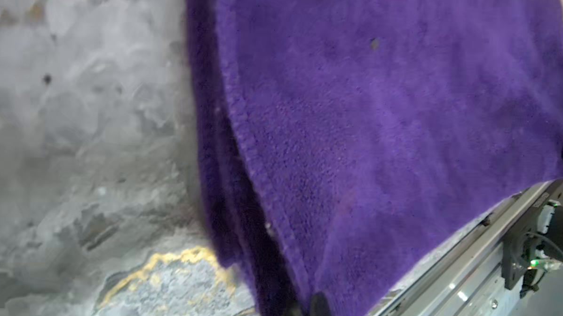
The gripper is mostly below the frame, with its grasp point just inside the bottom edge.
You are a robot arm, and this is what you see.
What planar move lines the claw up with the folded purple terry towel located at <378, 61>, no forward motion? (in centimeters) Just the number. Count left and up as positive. -3.7, 4.8
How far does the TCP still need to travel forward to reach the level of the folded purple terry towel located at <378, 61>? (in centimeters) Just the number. 8.9
